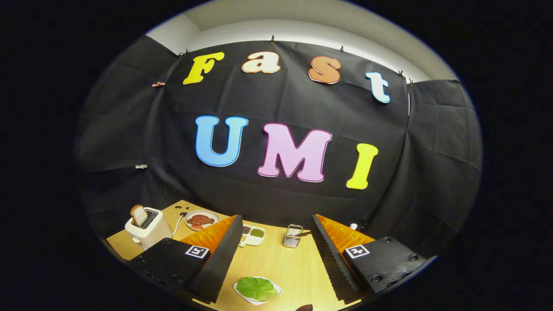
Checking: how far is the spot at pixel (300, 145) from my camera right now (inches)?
28 inches.
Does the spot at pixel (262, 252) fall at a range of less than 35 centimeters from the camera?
no
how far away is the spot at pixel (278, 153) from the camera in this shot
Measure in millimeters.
Close to 717 millimeters.
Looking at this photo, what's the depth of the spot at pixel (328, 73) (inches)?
The depth is 26 inches.
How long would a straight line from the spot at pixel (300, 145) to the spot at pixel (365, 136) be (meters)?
Roughly 0.39 meters in a straight line.
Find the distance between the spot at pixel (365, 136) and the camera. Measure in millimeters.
Around 693 millimeters.
